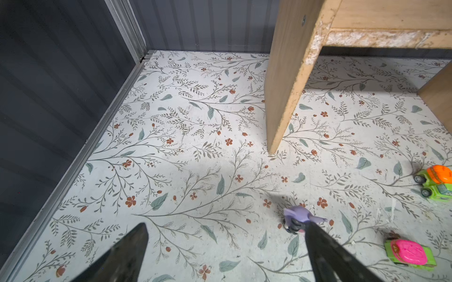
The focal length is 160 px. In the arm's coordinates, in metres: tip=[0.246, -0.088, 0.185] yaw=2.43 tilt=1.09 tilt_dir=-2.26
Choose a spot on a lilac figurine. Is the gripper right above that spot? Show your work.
Lilac figurine: at (297, 218)
Going straight down, the gripper lands at: (228, 250)
Error right in the picture ~ 0.094 m
Error up in the picture ~ 0.031 m
Picture right, in the arm's axes = (cos(yaw), sin(yaw)) = (cos(2.43), sin(2.43)) = (-0.757, 0.653)
Picture up, in the arm's axes = (-sin(yaw), cos(yaw)) = (-0.653, -0.757)
Move = error right * picture right + error up * picture up = 0.094 * (-0.757, 0.653) + 0.031 * (-0.653, -0.757) = (-0.091, 0.038) m
Goal = tip + move = (0.246, -0.088) + (-0.091, 0.038) = (0.155, -0.050) m
Length of the move = sqrt((-0.091)**2 + 0.038**2) = 0.099 m
Lined up (within 0.02 m)? 0.099 >= 0.02, so no
